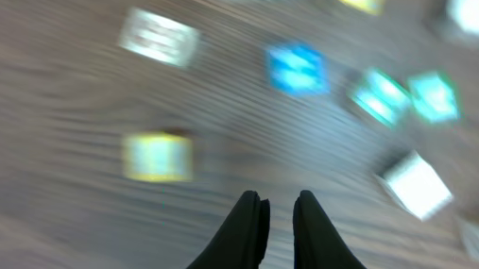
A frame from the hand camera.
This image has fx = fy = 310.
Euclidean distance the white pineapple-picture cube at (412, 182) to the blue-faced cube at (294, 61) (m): 0.117
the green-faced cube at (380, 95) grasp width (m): 0.029
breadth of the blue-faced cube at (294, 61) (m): 0.038
